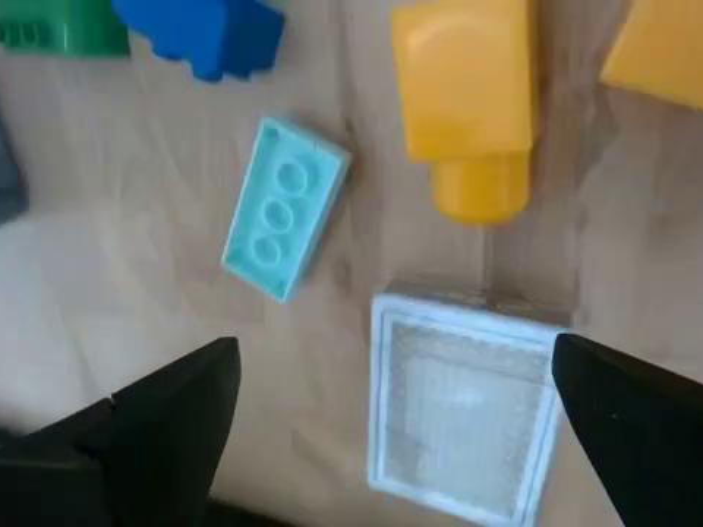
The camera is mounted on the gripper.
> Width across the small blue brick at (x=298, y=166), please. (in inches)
1.5 inches wide.
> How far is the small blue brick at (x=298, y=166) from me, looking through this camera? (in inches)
It's 7.0 inches away.
